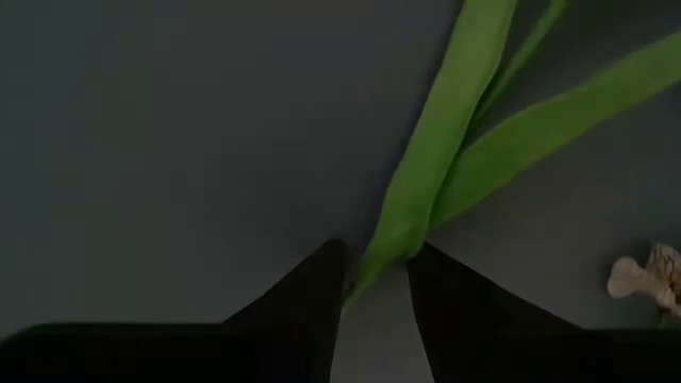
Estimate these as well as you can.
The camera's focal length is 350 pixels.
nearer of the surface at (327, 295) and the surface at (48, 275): surface at (327, 295)
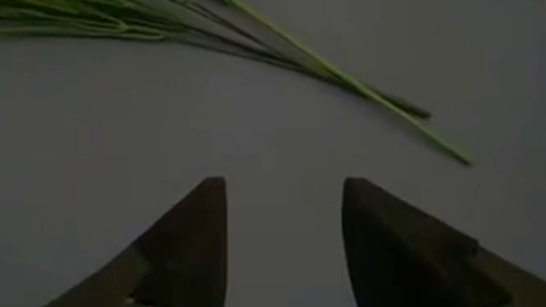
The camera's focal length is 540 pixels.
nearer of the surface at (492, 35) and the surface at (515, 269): surface at (515, 269)
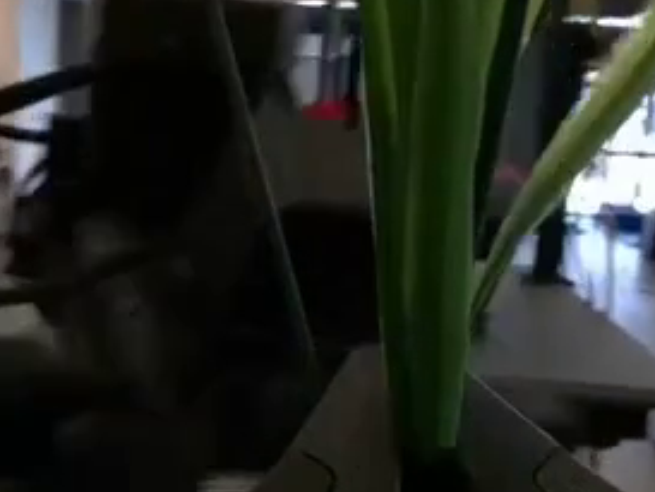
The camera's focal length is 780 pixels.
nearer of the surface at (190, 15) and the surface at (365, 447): surface at (365, 447)
